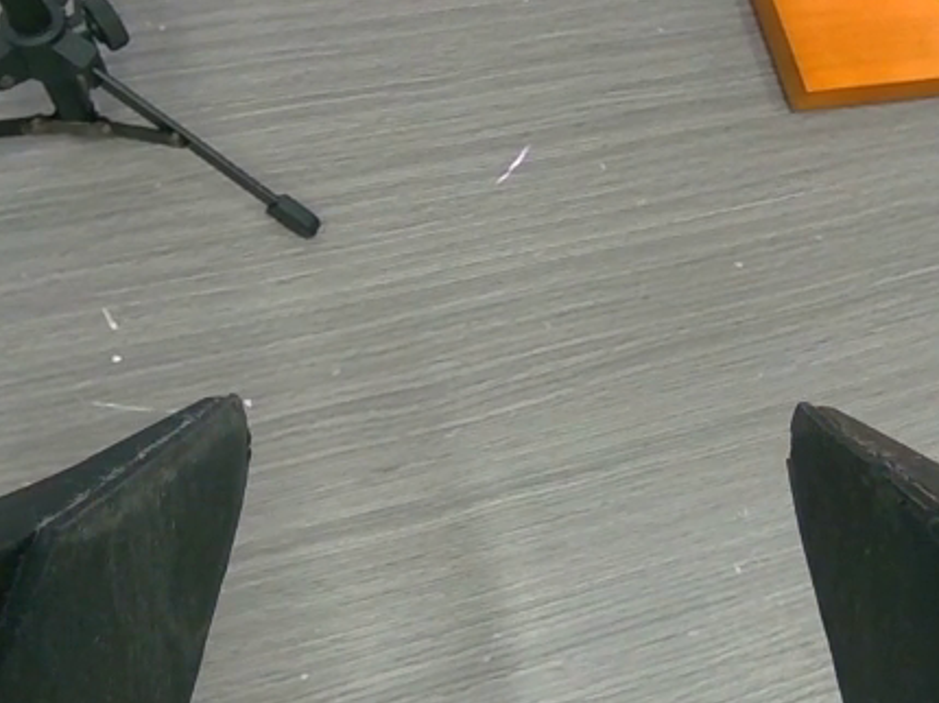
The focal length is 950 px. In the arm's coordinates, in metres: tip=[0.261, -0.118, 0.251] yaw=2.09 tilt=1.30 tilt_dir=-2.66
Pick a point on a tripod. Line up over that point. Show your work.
Tripod: at (33, 62)
Spot straight below the gripper: (431, 602)
Offset right in the image ≈ -0.161 m
Offset up in the image ≈ 0.182 m
Image right, in the arm's axes = (cos(yaw), sin(yaw)) = (cos(2.09), sin(2.09)) = (-0.496, 0.868)
Image up, in the arm's axes = (-sin(yaw), cos(yaw)) = (-0.868, -0.496)
Move = offset right × image right + offset up × image up = -0.161 × (-0.496, 0.868) + 0.182 × (-0.868, -0.496) = (-0.078, -0.230) m
New position = tip + move = (0.261, -0.118) + (-0.078, -0.230) = (0.183, -0.348) m
Length of the move = √((-0.078)² + (-0.230)²) = 0.243 m
Already lined up (within 0.02 m)? 0.243 ≥ 0.02, so no
